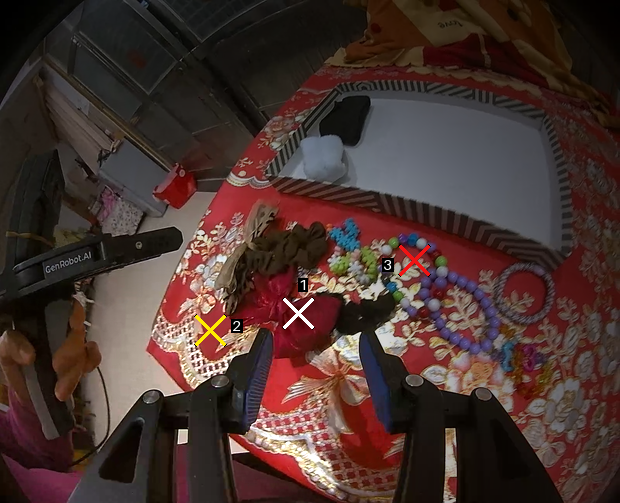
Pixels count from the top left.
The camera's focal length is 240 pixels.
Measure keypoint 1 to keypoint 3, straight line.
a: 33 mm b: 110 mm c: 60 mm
b
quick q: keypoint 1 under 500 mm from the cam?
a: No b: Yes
b
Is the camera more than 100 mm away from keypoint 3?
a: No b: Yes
b
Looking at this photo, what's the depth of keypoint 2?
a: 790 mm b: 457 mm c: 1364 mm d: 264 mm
d
